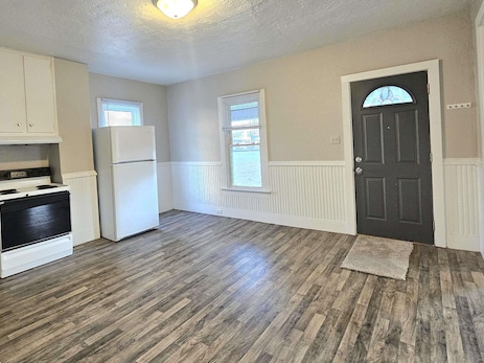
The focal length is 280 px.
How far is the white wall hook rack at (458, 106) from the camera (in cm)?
302.0
